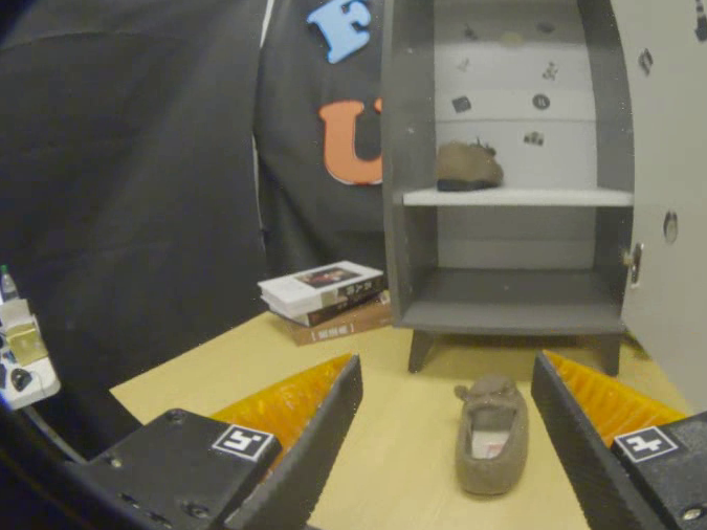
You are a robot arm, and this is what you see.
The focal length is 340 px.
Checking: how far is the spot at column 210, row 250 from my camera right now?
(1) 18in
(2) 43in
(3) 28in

2

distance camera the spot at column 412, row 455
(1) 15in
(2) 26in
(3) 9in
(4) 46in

1

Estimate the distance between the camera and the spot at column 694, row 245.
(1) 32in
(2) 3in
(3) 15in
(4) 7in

4

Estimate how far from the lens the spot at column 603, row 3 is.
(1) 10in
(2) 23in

1

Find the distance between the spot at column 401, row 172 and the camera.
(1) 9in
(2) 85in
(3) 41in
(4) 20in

4

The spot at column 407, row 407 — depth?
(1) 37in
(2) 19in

2

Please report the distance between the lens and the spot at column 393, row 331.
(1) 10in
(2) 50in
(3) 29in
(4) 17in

3

